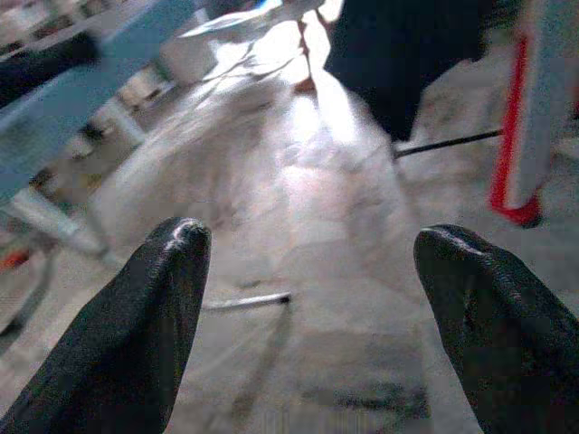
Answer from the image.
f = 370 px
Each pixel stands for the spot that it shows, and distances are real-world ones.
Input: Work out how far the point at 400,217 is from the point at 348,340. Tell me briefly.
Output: Looks like 374 millimeters.
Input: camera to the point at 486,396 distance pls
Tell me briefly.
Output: Its depth is about 71 millimeters.
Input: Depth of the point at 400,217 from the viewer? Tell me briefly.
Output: Roughly 1022 millimeters.
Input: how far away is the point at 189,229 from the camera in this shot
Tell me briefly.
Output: Roughly 87 millimeters from the viewpoint.
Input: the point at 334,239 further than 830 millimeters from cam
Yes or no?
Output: Yes
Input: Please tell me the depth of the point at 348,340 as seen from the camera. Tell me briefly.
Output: Its depth is about 859 millimeters.
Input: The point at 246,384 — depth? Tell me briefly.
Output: I'd say 865 millimeters.
